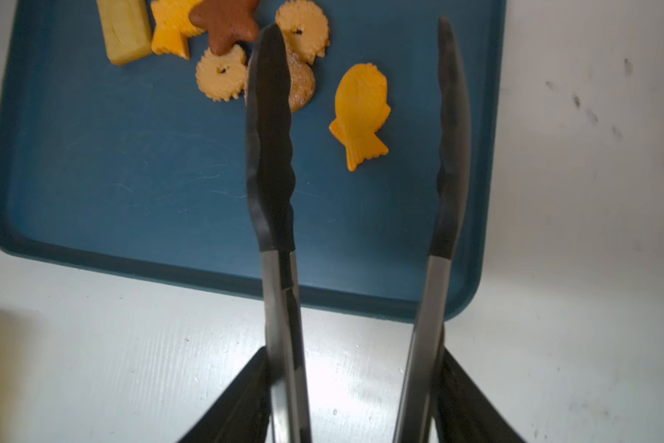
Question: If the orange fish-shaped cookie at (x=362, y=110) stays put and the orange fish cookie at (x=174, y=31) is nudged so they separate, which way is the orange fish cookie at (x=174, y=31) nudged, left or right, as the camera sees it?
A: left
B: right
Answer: A

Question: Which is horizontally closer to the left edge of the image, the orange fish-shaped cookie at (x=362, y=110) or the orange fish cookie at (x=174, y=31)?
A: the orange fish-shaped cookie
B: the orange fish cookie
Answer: B

